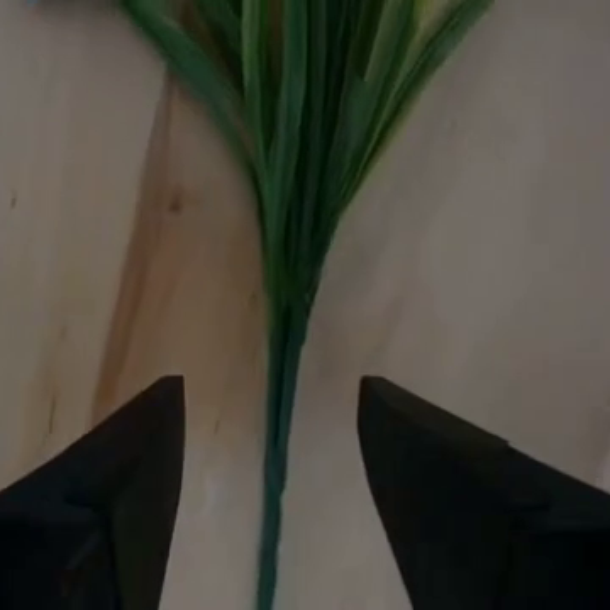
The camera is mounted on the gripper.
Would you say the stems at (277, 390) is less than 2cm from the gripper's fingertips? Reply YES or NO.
NO

